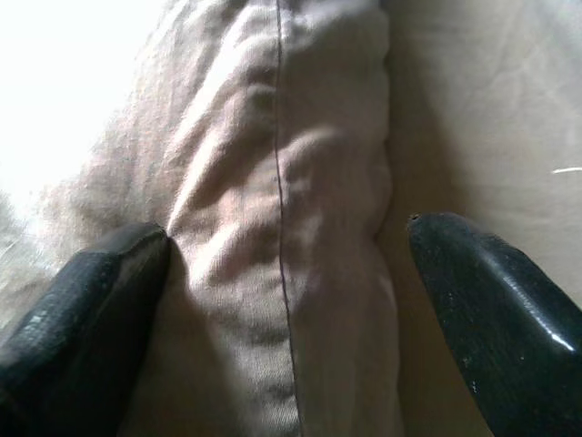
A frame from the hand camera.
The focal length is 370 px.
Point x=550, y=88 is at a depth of 8.3 in.
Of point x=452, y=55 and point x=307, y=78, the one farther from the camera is point x=452, y=55.
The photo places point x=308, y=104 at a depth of 4.6 in.
